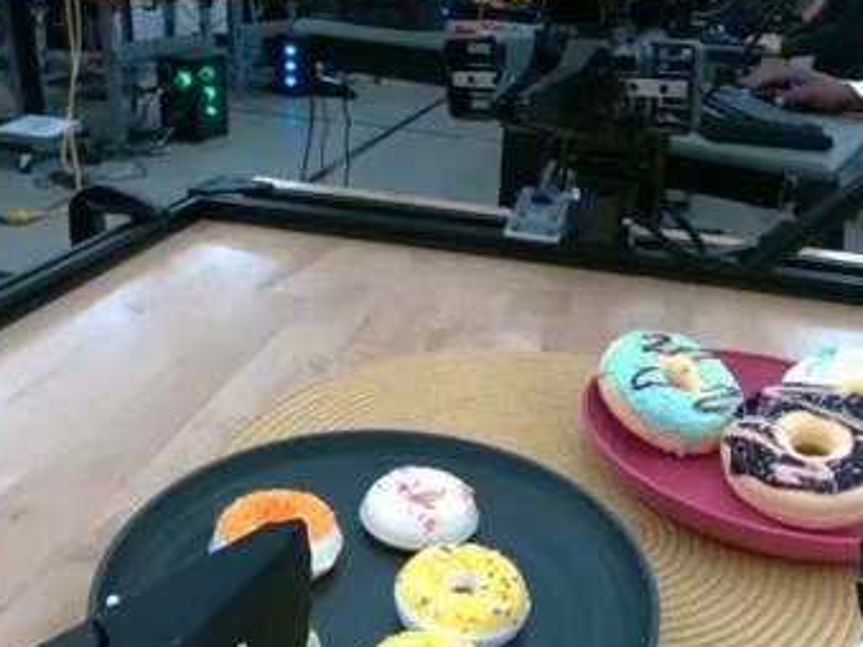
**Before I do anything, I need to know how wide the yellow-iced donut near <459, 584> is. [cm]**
Approx. 4.9 centimeters

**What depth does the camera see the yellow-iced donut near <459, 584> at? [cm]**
Approx. 30.0 centimeters

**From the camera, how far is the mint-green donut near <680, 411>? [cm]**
Approx. 42.2 centimeters

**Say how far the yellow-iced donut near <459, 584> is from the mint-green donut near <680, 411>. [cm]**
Approx. 17.3 centimeters

